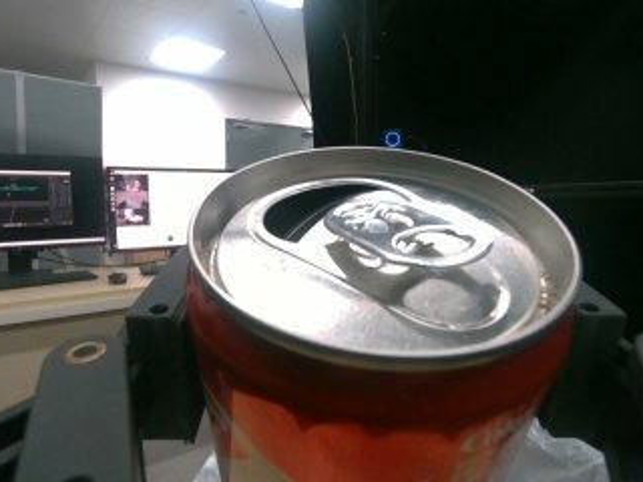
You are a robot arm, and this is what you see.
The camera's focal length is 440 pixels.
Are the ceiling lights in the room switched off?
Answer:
No, a ceiling light is on.
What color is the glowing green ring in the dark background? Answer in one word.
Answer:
Blue
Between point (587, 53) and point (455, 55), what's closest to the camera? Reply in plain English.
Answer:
Going with point (587, 53).
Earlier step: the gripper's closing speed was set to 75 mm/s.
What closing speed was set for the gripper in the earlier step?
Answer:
75 mm/s
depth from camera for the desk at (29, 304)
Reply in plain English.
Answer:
I'd say 1.31 m.
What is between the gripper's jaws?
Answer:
An opened red drink can
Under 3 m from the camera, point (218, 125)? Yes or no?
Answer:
No.
